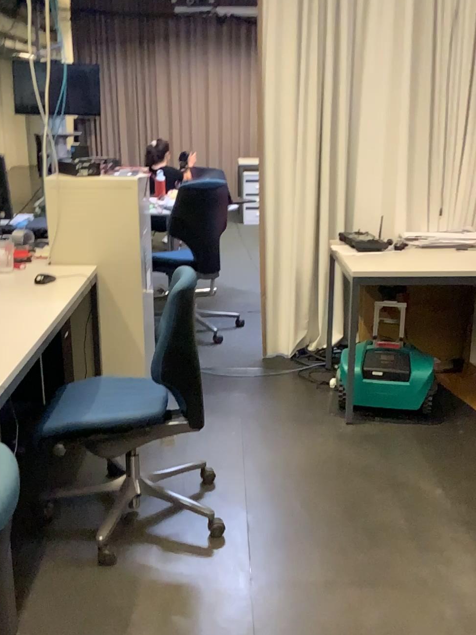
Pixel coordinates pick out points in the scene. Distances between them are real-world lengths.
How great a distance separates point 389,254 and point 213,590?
2.02m

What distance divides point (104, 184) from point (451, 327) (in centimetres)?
213

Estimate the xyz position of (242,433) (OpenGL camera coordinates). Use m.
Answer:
(0.02, -0.53, -3.52)

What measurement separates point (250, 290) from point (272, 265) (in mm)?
487

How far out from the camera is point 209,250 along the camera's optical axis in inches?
186

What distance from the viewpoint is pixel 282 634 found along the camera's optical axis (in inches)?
86.0

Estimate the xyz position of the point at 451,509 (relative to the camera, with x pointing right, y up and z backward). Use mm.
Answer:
(786, -711, -2851)

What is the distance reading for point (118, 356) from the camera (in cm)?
367

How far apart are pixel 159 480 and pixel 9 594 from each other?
94 centimetres

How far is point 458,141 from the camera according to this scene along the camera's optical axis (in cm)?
423

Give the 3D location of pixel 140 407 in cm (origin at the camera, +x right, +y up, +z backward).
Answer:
(-33, -31, -264)

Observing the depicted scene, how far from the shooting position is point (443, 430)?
357cm

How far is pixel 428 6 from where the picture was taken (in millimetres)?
4043

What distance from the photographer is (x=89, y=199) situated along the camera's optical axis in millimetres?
3503

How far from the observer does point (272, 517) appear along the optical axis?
110 inches

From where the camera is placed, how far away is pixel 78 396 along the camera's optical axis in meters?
2.75

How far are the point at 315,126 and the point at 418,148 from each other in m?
0.58
